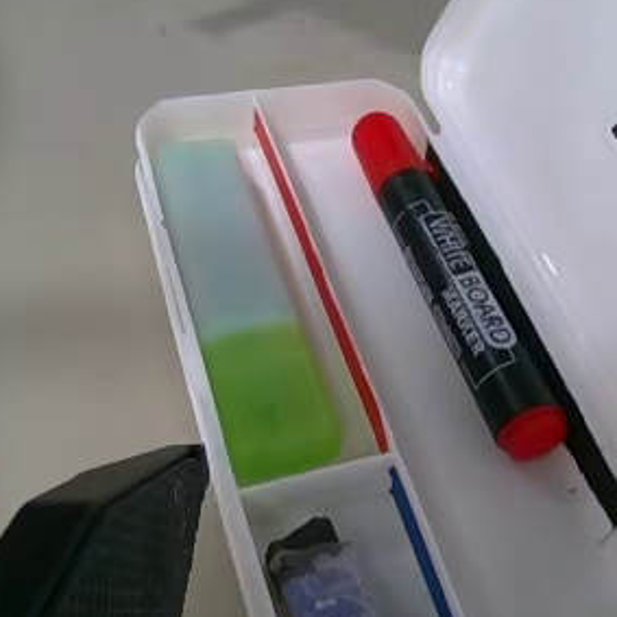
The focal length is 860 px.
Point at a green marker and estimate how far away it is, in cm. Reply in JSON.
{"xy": [277, 415], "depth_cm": 19.9}
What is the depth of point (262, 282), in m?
0.227
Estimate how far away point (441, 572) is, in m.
0.188
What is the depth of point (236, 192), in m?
0.248
